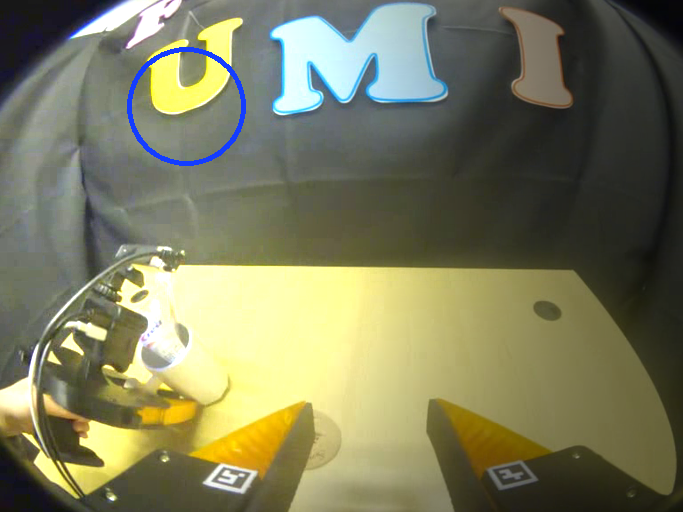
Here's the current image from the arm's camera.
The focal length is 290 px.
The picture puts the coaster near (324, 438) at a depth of two hundred forty-five millimetres.
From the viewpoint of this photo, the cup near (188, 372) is two hundred fifty-six millimetres away.
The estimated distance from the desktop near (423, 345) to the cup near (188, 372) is three hundred seven millimetres.
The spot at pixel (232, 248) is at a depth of seven hundred thirty-nine millimetres.
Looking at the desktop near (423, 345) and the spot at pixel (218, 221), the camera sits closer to the desktop near (423, 345).
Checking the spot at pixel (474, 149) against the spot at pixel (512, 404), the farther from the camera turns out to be the spot at pixel (474, 149).
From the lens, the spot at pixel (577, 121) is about three hundred eighty-two millimetres away.
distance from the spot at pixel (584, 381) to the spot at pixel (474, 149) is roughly five hundred six millimetres
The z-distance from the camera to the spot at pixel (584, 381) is two hundred forty-two millimetres.
